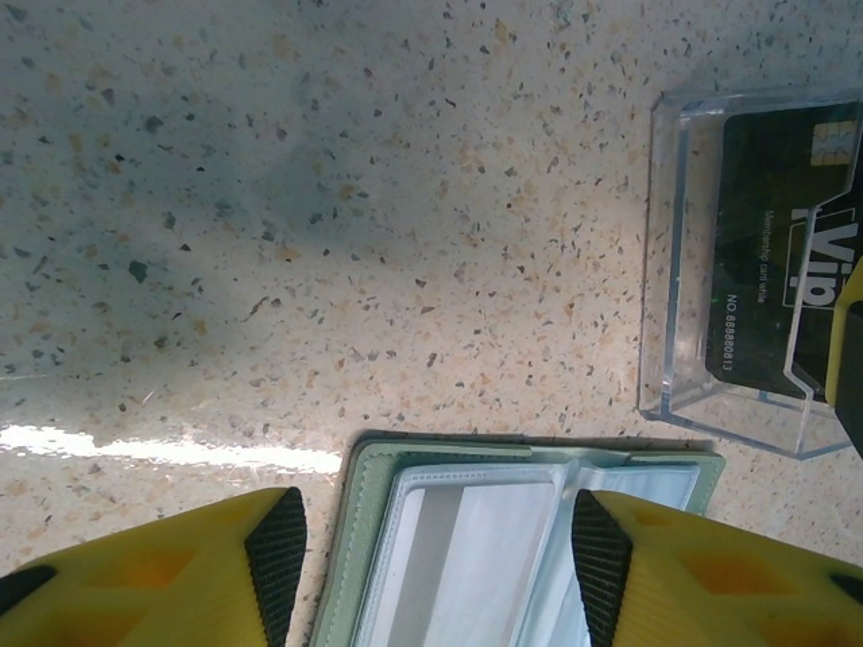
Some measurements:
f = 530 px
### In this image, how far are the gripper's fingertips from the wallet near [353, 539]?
Approximately 6.2 cm

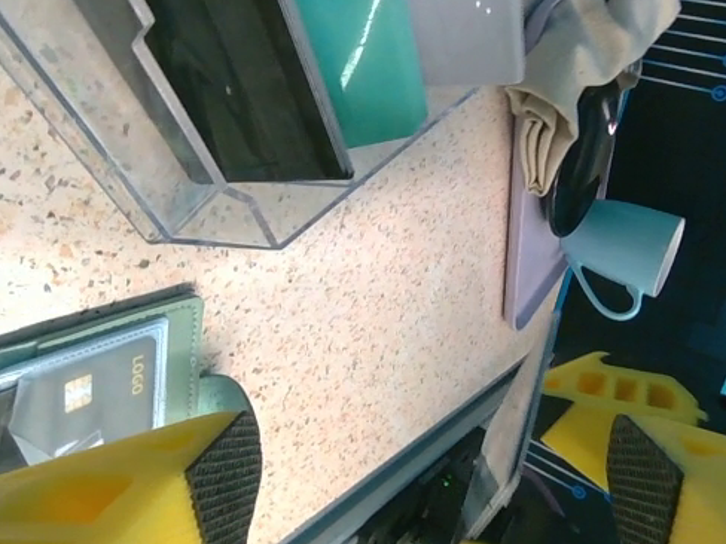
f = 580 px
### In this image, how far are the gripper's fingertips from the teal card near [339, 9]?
Approximately 11.8 cm

